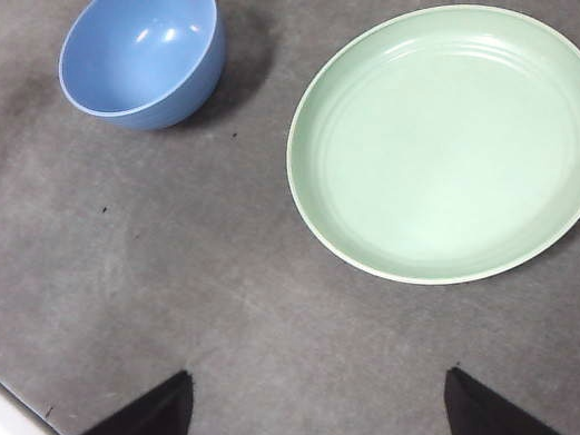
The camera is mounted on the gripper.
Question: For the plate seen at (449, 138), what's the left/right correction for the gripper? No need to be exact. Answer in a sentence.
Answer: The arm's lateral step to align the jaws with the plate seen at (449, 138) is 3 in right.

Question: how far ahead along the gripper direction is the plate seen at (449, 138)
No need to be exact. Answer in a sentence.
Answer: Only counting the approach direction, the plate seen at (449, 138) is forward of the fingertip plane by 10 in.

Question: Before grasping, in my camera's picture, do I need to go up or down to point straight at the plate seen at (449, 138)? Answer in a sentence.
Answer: To line up on the plate seen at (449, 138), the camera view shows the gripper should go up.

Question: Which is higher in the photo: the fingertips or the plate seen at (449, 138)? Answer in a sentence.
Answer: The plate seen at (449, 138) is higher in the photo.

